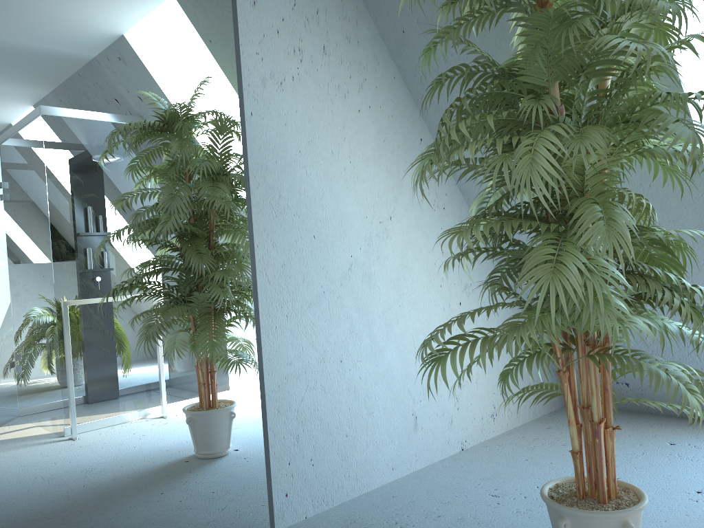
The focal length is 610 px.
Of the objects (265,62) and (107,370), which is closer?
(107,370)

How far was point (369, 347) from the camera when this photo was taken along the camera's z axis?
2.61 m

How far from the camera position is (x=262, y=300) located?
2245mm

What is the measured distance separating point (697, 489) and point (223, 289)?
6.39ft

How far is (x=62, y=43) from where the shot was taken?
5.97ft

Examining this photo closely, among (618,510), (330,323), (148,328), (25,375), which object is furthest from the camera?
(330,323)

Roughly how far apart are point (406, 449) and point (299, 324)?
33.1 inches

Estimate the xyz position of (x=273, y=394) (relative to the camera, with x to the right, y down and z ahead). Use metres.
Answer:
(-0.29, 0.48, 2.26)

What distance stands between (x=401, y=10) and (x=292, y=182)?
92 cm

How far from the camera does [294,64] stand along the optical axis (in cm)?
241

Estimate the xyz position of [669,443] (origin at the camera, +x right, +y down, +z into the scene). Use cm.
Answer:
(151, 85, 290)

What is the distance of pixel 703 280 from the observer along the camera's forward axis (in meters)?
2.66

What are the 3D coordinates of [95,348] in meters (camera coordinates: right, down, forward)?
(-0.77, 0.26, 1.84)

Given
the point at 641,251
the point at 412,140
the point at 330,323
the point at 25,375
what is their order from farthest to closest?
1. the point at 412,140
2. the point at 330,323
3. the point at 641,251
4. the point at 25,375

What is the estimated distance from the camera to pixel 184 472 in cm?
202

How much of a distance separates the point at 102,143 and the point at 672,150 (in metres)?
1.62

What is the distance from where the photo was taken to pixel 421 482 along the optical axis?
2.63 m

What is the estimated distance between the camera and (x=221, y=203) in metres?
2.17

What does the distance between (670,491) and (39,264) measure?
7.74 ft

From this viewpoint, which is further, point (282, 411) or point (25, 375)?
point (282, 411)

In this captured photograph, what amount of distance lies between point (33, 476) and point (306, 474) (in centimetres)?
99

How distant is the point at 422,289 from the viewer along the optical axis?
9.41 feet

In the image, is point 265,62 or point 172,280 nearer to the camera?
point 172,280
